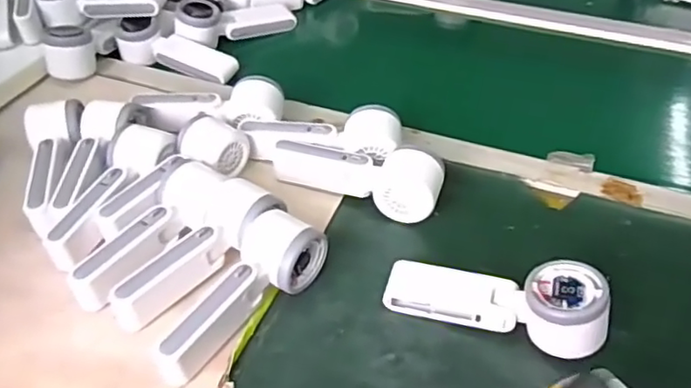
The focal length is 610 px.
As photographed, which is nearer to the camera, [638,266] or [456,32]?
[638,266]

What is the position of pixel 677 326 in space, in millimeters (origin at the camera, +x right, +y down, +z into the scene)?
(263, 106, 499)

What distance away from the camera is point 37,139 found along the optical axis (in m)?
0.597

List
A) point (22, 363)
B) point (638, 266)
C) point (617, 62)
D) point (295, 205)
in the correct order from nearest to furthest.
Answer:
point (22, 363) → point (638, 266) → point (295, 205) → point (617, 62)

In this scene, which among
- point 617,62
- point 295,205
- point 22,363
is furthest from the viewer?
point 617,62

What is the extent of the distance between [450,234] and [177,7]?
1.558ft

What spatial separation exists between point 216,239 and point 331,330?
0.121m

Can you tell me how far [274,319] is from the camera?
503mm

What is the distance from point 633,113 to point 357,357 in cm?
66.3

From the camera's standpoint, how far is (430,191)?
568mm

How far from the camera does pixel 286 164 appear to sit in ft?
1.993

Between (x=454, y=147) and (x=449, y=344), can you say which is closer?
(x=449, y=344)

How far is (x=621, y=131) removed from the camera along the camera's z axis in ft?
3.098

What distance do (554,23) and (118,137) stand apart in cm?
67.3

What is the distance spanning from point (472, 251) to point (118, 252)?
312 millimetres

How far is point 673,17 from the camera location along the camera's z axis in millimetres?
939

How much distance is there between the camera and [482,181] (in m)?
0.618

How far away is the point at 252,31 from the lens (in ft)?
2.727

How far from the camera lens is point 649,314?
50.8 cm

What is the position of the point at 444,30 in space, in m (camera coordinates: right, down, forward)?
(0.157, -0.261, 0.986)

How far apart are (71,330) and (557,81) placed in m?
0.795

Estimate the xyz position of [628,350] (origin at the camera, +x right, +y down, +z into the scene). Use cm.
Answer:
(21.8, 12.1, 48.3)

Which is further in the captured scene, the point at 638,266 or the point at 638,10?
the point at 638,10
